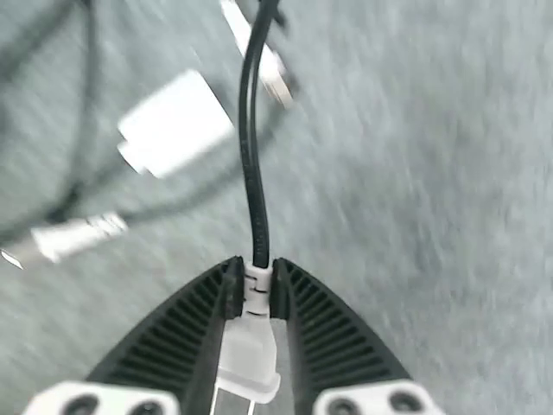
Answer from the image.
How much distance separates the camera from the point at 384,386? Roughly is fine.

8 centimetres

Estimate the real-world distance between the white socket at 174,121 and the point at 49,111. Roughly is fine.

7 centimetres

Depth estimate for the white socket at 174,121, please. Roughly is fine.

19 centimetres

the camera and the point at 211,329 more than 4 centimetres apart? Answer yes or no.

yes

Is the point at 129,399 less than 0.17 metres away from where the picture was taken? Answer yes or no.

yes

